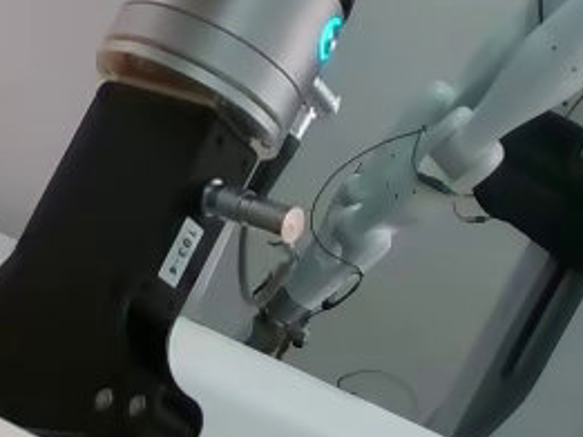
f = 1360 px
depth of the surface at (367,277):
2.238 m
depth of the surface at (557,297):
2.075 m
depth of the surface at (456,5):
2.311 m
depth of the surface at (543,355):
2.049 m
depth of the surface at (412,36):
2.324 m
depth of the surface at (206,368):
0.729 m
